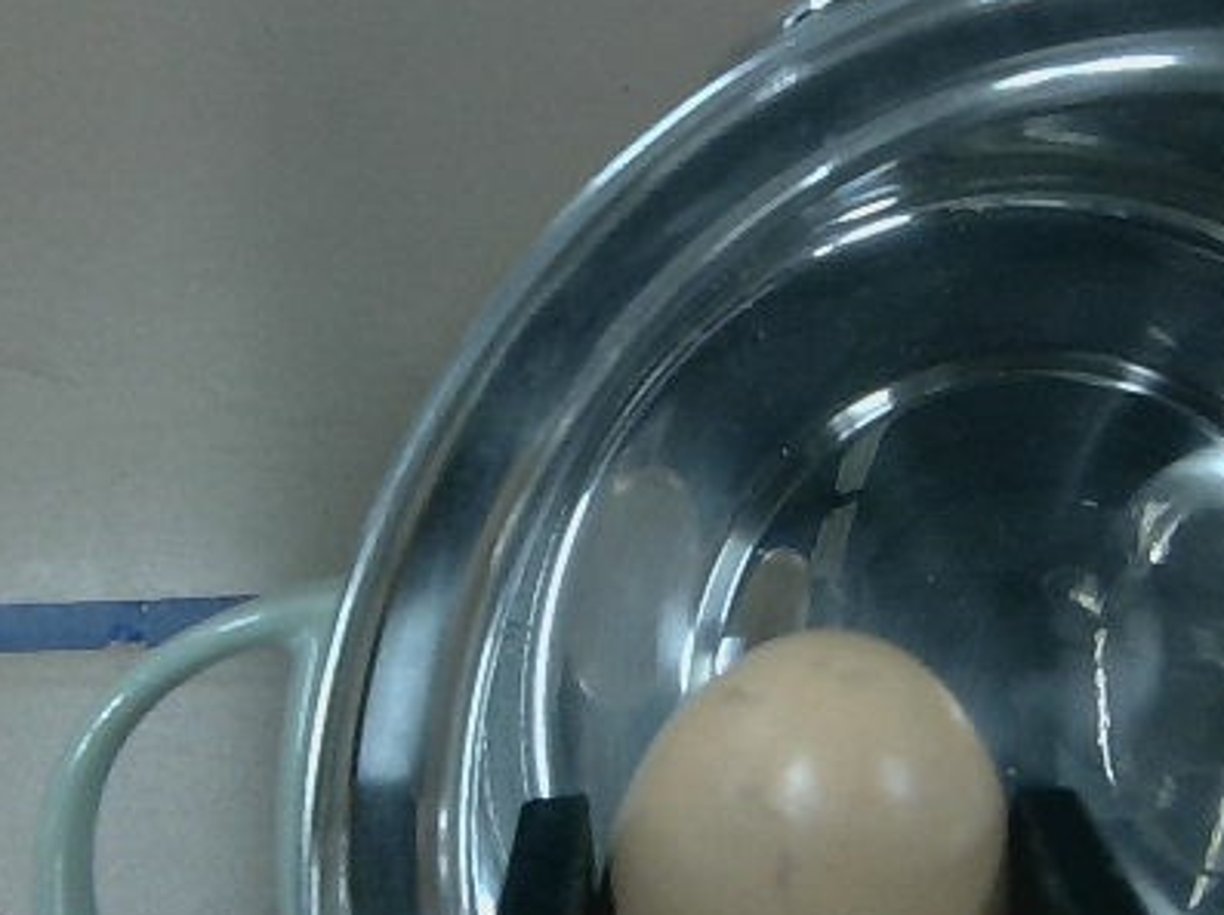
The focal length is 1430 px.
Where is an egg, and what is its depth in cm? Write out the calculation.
Location: (812, 821)
Endpoints: (612, 868), (1003, 868)
Span in pixels = 1003 - 612 = 391 px
Physical span ~ 3.9 cm
Distance from the camera = focal length * physical span / span in pixels = 1430 * 3.9 / 391 = 14.3 cm
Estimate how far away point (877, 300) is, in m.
0.243
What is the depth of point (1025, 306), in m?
0.250
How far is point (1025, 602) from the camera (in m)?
0.264
